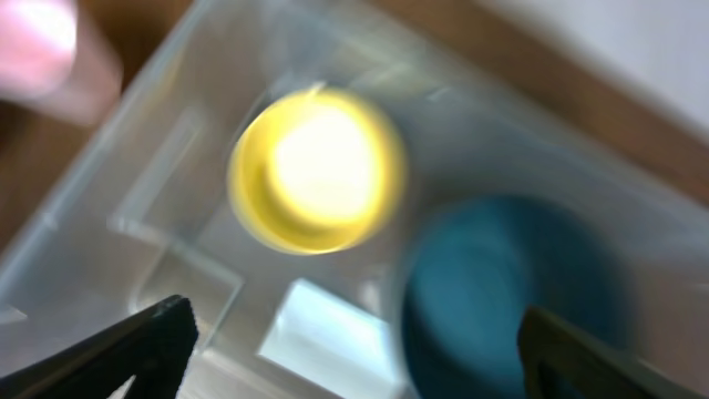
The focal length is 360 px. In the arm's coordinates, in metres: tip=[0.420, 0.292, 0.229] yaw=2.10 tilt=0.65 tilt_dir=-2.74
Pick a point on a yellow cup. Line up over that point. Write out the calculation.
Yellow cup: pixel (316, 177)
Spot straight below the gripper: (327, 291)
Offset right in the picture ≈ -0.013 m
Offset up in the picture ≈ 0.099 m
Picture right, in the arm's axes = (cos(yaw), sin(yaw)) = (cos(2.10), sin(2.10)) = (-0.505, 0.863)
Picture up, in the arm's axes = (-sin(yaw), cos(yaw)) = (-0.863, -0.505)
Move = offset right * picture right + offset up * picture up = -0.013 * (-0.505, 0.863) + 0.099 * (-0.863, -0.505) = (-0.079, -0.061) m
New position = tip + move = (0.420, 0.292) + (-0.079, -0.061) = (0.341, 0.231) m
Length of the move = sqrt((-0.079)^2 + (-0.061)^2) = 0.100 m
Lined up before the move (within 0.02 m)? 0.100 >= 0.02, so no
